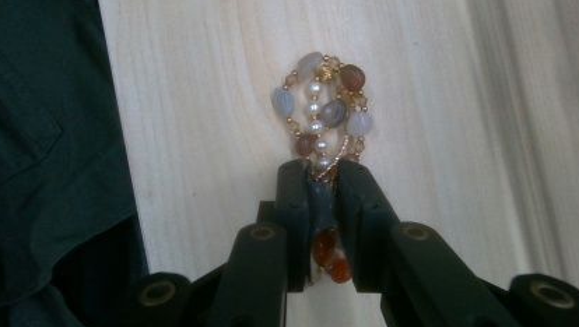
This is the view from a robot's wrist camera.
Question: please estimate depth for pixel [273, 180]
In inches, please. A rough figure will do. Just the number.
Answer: 4

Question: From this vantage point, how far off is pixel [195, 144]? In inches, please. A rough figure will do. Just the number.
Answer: 4

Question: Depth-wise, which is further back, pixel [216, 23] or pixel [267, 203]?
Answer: pixel [216, 23]

